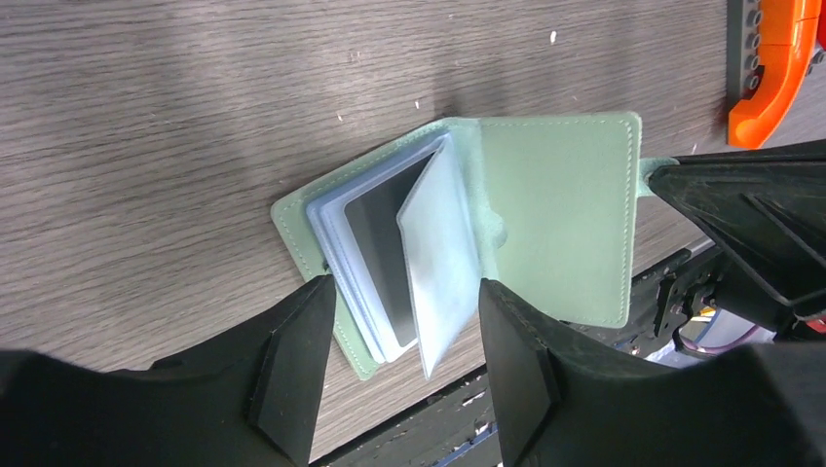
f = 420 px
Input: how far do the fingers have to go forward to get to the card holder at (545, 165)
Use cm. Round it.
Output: Approximately 4cm.
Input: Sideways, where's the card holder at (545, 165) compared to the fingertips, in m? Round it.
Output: I'd say 0.06m right.
